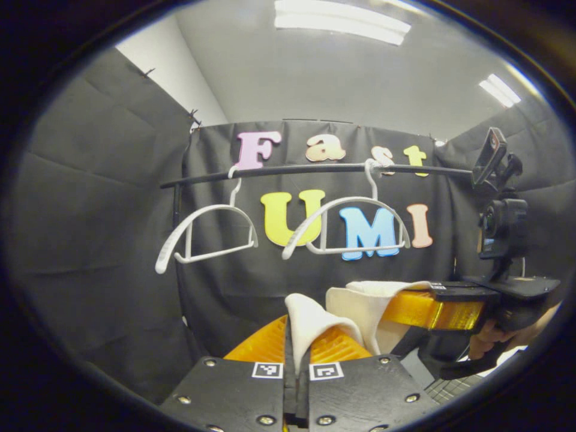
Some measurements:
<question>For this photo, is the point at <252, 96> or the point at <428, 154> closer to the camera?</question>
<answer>the point at <428, 154></answer>
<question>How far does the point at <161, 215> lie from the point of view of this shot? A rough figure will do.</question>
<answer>about 85 cm</answer>
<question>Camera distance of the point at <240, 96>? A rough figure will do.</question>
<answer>about 217 cm</answer>
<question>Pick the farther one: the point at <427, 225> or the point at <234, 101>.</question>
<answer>the point at <234, 101></answer>
